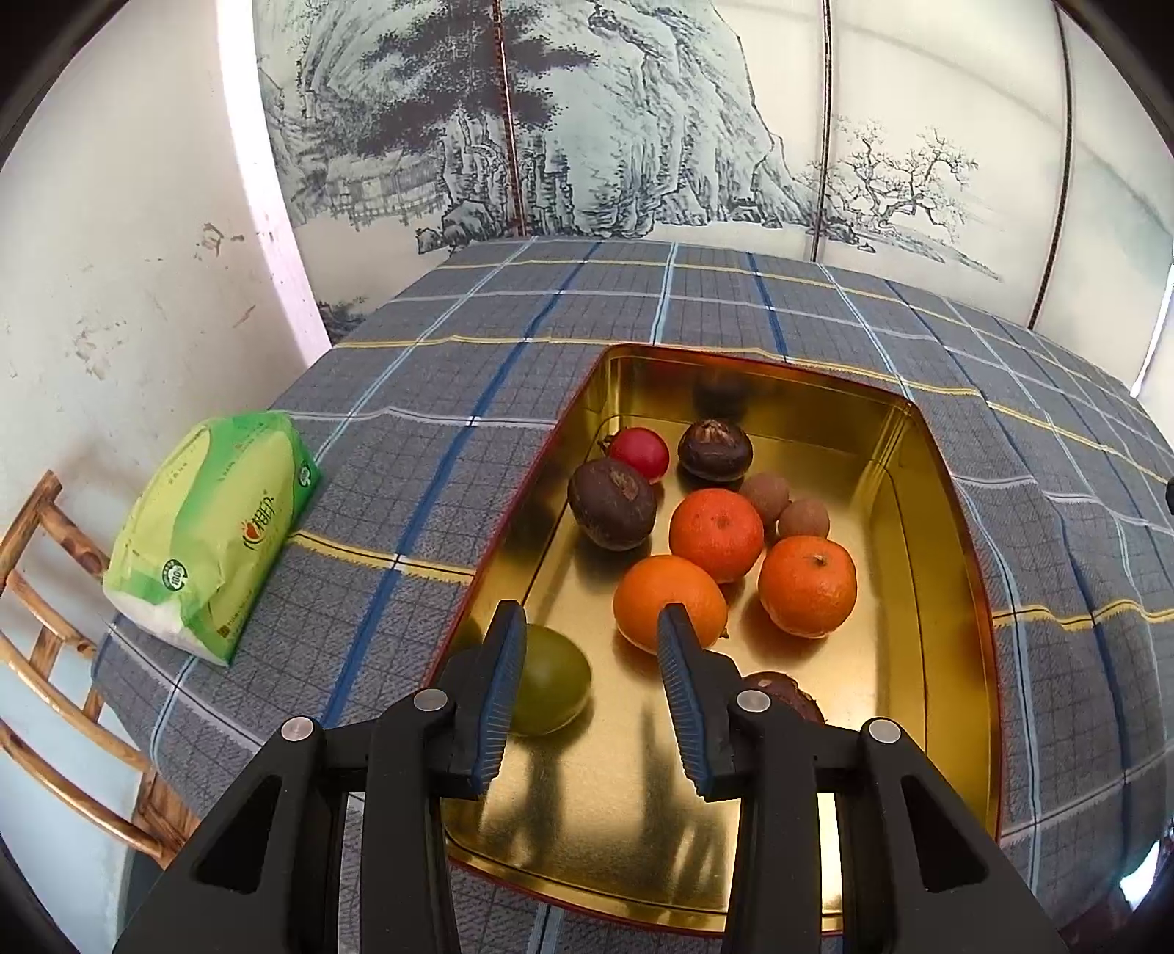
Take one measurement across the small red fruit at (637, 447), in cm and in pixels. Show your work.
Physical size ≈ 2.9 cm
Opposite edges: (616, 433), (667, 467)
Apparent size = sqrt((667 - 616)^2 + (467 - 433)^2) = 61 px
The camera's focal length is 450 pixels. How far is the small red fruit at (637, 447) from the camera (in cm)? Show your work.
Depth = focal length * physical size / apparent size = 450 * 2.9 / 61 = 21.4 cm
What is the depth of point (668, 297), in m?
0.40
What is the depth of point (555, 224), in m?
0.65
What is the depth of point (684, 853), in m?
0.11
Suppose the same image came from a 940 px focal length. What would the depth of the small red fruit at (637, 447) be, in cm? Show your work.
Depth = focal length * physical size / apparent size = 940 * 2.9 / 61 = 44.7 cm
